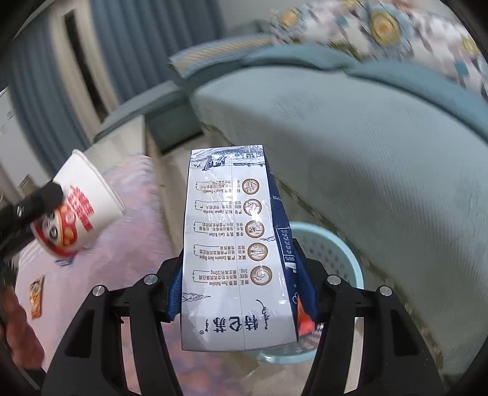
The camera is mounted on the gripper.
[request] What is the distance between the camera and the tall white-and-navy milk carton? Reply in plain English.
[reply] The camera sees the tall white-and-navy milk carton at a depth of 9.5cm.
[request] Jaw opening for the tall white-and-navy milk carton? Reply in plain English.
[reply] To fit around the tall white-and-navy milk carton, the fingers should spread 5.9cm.
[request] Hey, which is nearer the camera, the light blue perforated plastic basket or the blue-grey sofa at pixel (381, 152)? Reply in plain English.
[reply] Looking at the light blue perforated plastic basket and the blue-grey sofa, what sits nearer the lens is the blue-grey sofa.
